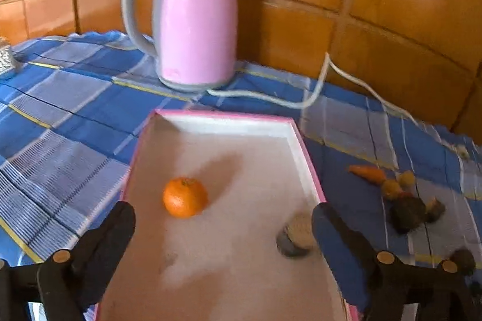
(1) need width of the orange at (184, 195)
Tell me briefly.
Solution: Something like 4.1 cm.
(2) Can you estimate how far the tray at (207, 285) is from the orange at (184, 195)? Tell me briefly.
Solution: About 8.0 cm apart.
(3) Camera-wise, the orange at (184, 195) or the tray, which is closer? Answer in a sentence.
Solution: That would be the tray.
